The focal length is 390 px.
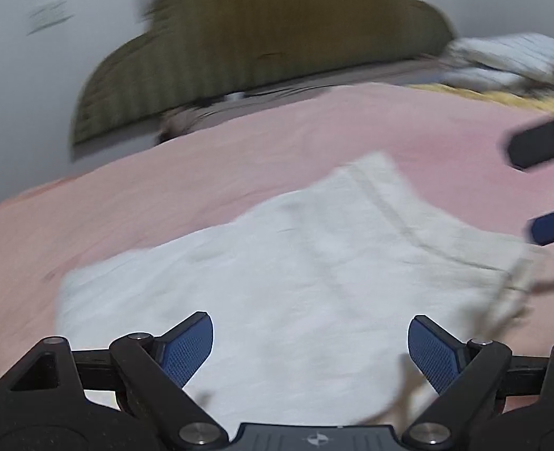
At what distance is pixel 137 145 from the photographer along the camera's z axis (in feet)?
5.19

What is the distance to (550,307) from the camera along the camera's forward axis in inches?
7.67

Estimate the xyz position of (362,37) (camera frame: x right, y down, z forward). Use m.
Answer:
(0.418, -0.957, 1.825)

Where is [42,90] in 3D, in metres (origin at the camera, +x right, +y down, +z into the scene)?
(-0.972, -0.545, 1.352)

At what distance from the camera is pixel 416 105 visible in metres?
0.71

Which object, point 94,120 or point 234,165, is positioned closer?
point 234,165

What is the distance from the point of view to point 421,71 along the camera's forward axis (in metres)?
1.65

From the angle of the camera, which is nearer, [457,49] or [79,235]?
[79,235]

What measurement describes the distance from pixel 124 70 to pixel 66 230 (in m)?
1.19

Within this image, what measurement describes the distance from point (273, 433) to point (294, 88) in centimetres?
167.5

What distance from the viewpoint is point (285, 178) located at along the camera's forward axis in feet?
1.51

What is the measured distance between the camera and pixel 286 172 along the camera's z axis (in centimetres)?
48.0

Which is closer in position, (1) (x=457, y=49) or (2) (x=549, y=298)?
(2) (x=549, y=298)

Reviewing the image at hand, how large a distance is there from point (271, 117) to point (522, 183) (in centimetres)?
54.1

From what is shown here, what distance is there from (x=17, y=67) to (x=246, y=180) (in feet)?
4.70

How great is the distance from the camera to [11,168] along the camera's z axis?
1377mm

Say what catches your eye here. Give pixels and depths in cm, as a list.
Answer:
- olive padded headboard (269, 27): 162.2 cm
- pink bedspread (58, 253): 43.9 cm

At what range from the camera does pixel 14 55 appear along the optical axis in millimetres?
1251
